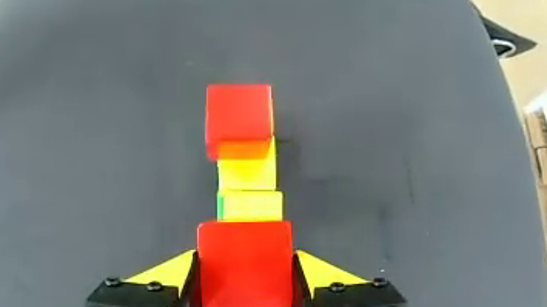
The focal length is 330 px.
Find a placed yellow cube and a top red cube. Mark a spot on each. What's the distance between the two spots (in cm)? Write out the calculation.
Placed yellow cube: pixel (236, 205), depth ~ 16.4 cm
Top red cube: pixel (239, 128), depth ~ 14.9 cm
Gap across the image ~ 3.9 cm
Depth gap = 16.4 - 14.9 = 1.5 cm
Distance = sqrt(gap across the image**2 + depth gap**2) = sqrt(3.9**2 + 1.5**2) = 4.2 cm
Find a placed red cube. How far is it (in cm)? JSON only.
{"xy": [245, 256], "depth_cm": 10.8}
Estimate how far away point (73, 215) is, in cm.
24.1
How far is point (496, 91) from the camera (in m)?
0.31
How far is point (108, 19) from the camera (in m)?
0.32
